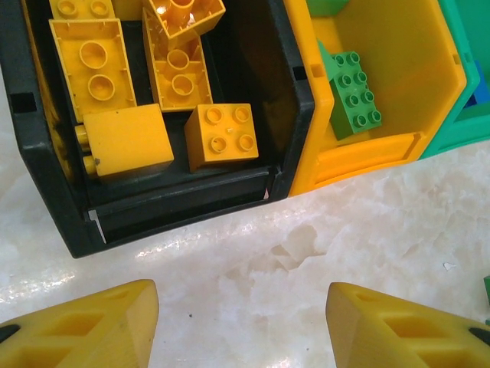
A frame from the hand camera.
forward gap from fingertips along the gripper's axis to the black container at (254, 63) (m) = 0.110
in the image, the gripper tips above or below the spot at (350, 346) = above
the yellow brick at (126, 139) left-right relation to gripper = left
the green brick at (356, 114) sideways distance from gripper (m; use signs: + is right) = 0.086
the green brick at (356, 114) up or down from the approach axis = up
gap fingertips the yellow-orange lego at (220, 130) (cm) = 9.7
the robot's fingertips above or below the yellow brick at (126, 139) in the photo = below
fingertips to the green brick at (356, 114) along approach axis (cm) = 16.0
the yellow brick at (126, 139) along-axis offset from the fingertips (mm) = 77
